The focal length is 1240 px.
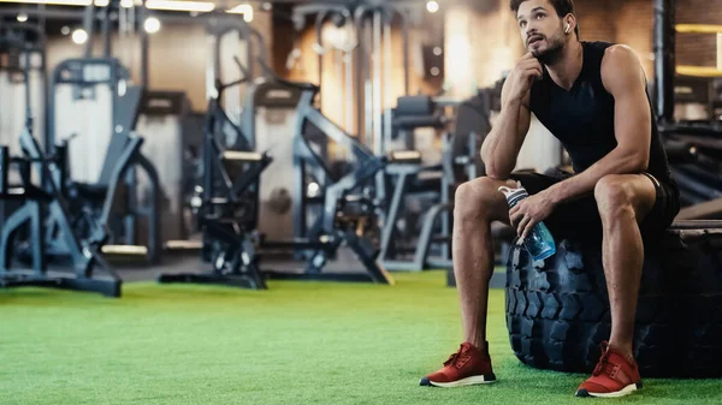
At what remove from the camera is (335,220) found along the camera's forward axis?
7008 millimetres

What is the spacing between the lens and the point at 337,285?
692 cm

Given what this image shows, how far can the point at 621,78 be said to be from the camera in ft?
9.61

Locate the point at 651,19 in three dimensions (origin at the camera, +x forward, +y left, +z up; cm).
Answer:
(1450, -340, 214)

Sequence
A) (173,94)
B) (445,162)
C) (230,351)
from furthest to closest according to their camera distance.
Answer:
1. (173,94)
2. (445,162)
3. (230,351)

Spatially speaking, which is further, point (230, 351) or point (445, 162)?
point (445, 162)

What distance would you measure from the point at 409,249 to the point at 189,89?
7.70 meters

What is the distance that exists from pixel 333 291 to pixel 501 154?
11.5ft

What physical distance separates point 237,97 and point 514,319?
33.3ft

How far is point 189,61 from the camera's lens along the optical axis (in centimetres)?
1617

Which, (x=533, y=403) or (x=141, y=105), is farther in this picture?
(x=141, y=105)

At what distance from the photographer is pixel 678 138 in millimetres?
6363

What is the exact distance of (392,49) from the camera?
15.8 m

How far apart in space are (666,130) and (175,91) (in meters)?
4.66

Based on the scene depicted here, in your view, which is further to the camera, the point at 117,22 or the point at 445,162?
the point at 117,22

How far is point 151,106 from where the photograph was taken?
9.88 metres

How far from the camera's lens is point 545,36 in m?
2.98

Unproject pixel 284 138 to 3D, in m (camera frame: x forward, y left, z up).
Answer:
(9.44, 0.58, 0.49)

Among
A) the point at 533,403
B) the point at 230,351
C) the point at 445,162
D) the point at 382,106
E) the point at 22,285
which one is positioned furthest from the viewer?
the point at 382,106

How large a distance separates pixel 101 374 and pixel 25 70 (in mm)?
7322

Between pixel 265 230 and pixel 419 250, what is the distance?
174 cm

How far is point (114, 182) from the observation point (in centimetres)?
834

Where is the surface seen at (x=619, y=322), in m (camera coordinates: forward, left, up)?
(2.83, -0.59, -0.27)
